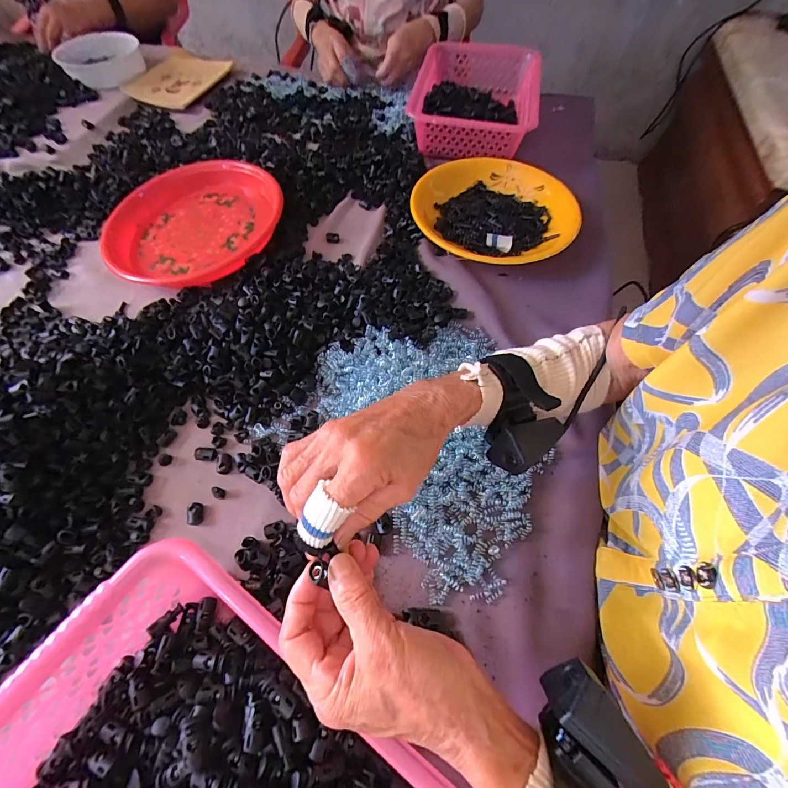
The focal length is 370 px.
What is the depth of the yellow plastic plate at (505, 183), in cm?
55.7
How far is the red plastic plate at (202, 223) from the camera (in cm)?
54.0
